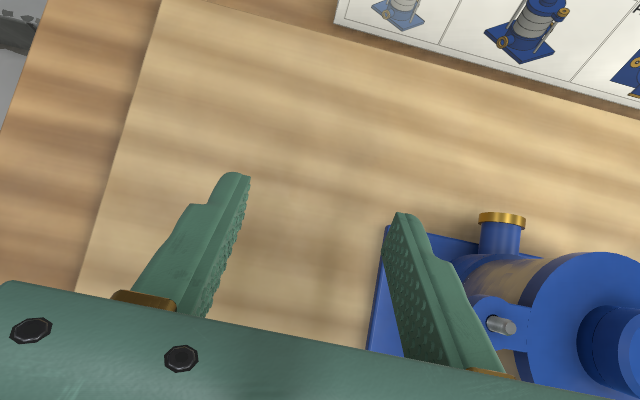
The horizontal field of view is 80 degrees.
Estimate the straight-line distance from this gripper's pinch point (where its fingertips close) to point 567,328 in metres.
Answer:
0.16

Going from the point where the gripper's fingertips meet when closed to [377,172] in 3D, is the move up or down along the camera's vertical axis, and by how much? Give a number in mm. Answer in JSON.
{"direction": "up", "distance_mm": 32}

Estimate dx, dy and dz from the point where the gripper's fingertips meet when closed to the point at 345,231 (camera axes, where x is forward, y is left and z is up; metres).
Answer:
(0.196, -0.024, -0.023)

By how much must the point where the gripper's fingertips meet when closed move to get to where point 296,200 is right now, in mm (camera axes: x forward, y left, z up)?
(194, 21, 6)

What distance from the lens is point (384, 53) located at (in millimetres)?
382

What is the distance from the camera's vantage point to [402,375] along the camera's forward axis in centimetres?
6.3

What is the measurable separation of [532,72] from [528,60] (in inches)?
0.65

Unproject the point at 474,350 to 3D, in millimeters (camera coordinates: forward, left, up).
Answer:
(91, -37, -36)

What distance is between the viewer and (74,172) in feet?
1.09

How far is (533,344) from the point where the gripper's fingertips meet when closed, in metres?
0.15

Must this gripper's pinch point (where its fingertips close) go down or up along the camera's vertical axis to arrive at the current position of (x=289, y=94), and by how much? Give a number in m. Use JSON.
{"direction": "up", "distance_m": 0.105}

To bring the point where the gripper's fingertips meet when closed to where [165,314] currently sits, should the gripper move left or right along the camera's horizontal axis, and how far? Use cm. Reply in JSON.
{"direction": "left", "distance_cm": 2.4}

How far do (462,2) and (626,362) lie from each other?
1.040 feet

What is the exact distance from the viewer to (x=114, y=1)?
35.9 centimetres

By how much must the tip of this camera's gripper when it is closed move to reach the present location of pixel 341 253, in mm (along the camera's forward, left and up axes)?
(193, -20, -42)

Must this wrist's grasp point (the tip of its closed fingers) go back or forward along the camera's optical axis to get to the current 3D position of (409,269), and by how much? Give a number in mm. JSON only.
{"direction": "back", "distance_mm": 31}

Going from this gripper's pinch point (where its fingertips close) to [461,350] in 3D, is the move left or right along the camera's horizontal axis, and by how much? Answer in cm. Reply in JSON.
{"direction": "right", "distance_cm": 3.4}

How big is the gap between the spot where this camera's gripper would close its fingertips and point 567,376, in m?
0.17

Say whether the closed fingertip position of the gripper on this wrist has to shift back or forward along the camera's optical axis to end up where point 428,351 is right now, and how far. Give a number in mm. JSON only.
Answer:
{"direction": "back", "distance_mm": 55}

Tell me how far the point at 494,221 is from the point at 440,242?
4.9 cm
